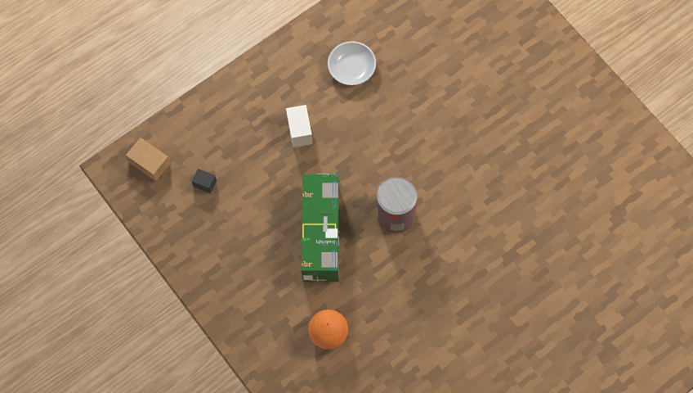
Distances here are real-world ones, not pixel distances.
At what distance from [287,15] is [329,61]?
3.430 ft

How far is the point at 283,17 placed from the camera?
3.927m

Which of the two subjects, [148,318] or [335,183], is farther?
[148,318]

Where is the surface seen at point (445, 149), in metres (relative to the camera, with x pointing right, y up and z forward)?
(0.193, 0.091, 2.866)

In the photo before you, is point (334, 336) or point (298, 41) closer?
point (334, 336)

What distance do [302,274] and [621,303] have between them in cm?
59.6

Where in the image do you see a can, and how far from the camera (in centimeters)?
[396,205], 271.0 centimeters

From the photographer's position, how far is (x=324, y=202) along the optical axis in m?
2.759

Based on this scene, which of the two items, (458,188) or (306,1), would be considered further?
(306,1)

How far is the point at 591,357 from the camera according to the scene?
271.5 cm

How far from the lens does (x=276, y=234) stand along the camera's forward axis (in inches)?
110.63

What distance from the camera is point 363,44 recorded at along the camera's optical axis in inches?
115.14

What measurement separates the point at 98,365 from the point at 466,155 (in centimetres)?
122.0

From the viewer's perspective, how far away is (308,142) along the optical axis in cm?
286.2

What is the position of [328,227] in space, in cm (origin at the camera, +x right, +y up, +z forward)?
(-3.4, -5.7, 274.1)

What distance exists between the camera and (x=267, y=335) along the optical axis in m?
2.740

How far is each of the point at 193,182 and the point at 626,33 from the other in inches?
60.66

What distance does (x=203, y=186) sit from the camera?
2.817m
